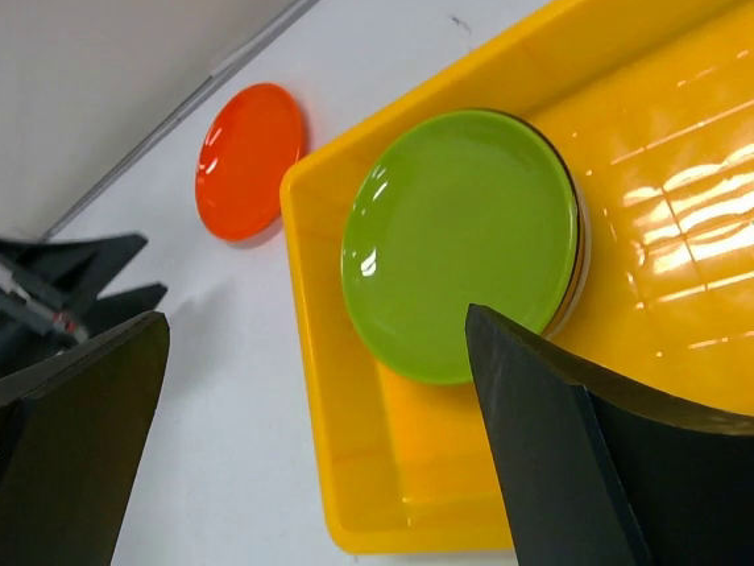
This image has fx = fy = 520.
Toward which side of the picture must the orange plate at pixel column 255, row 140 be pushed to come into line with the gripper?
right
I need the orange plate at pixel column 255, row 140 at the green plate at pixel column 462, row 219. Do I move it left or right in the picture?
right
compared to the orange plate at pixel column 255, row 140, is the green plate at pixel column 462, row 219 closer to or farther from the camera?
closer
